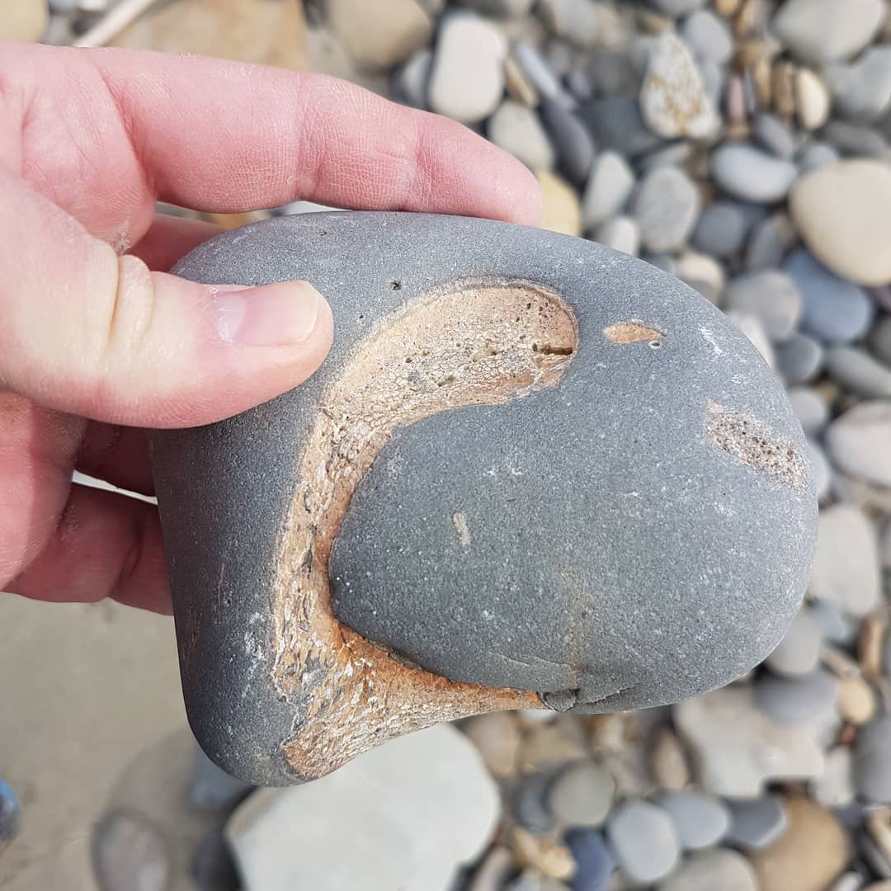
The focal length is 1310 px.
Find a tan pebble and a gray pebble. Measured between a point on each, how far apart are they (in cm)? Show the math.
Tan pebble: pixel (559, 205), depth ≈ 43.3 cm
Gray pebble: pixel (752, 174), depth ≈ 44.5 cm
Offset in the image plane ≈ 6.7 cm
Depth offset = 44.5 - 43.3 = 1.2 cm
Straight-line distance = √(offset in the image plane² + depth offset²) = √(6.7² + 1.2²) = 6.8 cm
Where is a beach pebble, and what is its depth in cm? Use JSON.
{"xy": [743, 743], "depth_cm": 40.9}
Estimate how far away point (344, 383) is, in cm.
27.9
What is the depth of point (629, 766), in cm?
41.3
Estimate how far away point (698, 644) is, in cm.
26.8
